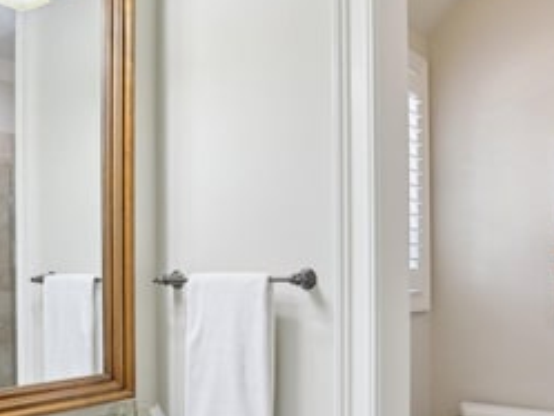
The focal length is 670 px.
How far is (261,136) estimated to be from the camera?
5.45 feet

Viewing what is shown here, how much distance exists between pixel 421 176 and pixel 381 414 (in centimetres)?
197

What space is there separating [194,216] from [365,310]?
55cm

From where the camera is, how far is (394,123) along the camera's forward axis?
157cm

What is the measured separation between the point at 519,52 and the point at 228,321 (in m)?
2.18

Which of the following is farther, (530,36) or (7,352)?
(530,36)

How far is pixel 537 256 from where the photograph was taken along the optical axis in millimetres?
3053

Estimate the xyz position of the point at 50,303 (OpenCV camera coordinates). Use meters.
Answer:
(-0.57, 0.24, 1.61)

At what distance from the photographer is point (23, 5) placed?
163 centimetres

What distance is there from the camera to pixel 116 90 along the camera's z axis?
5.80 feet

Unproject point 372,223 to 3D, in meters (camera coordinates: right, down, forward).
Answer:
(0.20, 0.04, 1.47)

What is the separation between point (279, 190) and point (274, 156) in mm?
83

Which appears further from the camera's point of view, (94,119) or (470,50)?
(470,50)

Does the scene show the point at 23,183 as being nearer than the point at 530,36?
Yes

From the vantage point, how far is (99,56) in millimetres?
1763

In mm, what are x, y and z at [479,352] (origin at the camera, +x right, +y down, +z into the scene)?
(943, 691, 3168)

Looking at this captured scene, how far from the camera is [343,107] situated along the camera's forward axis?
1525 mm

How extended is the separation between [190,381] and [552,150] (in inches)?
82.4

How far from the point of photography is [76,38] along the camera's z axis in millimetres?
1733

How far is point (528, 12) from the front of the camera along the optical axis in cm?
314

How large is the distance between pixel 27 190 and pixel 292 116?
2.18ft
